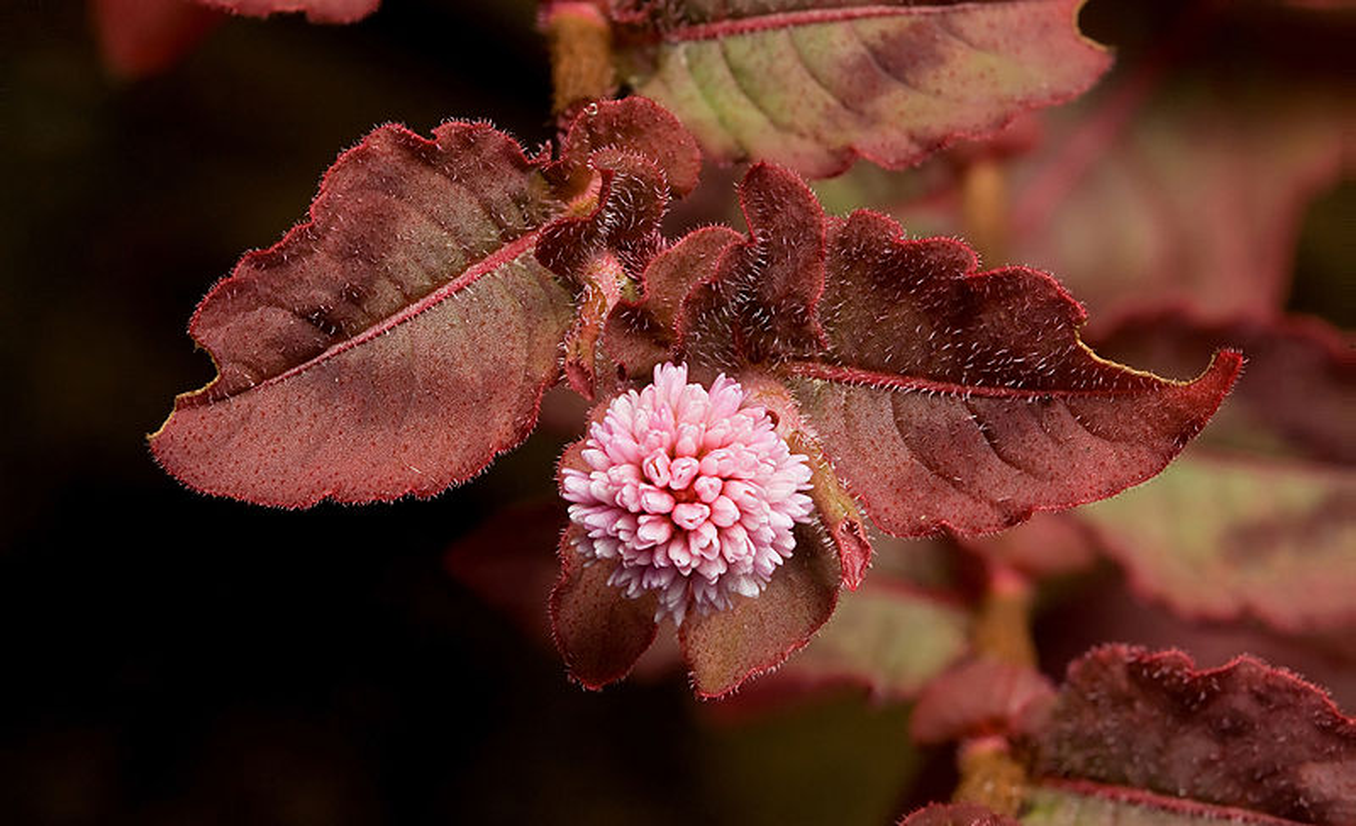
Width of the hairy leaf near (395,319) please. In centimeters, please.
1.0 cm

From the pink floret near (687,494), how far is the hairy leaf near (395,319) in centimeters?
1.2 cm

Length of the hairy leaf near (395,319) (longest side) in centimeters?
2.0 cm

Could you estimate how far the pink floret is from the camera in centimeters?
6.5 cm

